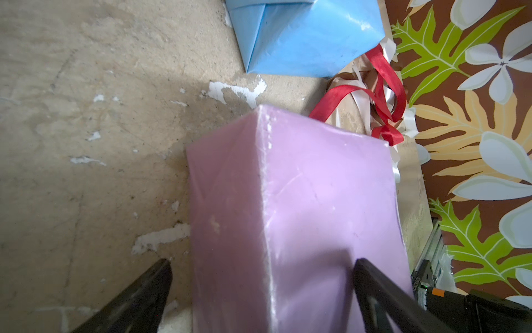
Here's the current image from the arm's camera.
Q1. How much do the fingers need to go left or right to get in line with the red ribbon at 335,95?
(A) 7.8 cm to the left
(B) 7.8 cm to the right
A1. (B) 7.8 cm to the right

Q2. How much do the fingers need to go left or right to get in line with the lilac gift box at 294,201?
A2. 1.2 cm to the right

Q3. Where is the lilac gift box vertically relative to where my hand is pointing, in the wrist camera image?
(A) 4.2 cm up
(B) 4.2 cm down
A3. (A) 4.2 cm up

Q4. In gripper-forward terms, how far away is the red ribbon at 335,95 from the tips?
(A) 15.3 cm
(B) 26.7 cm
A4. (A) 15.3 cm

Q5. Looking through the gripper camera, what's the vertical distance between the gripper's aim line and the red ribbon at 335,95?
(A) 5.9 cm down
(B) 5.9 cm up
A5. (B) 5.9 cm up

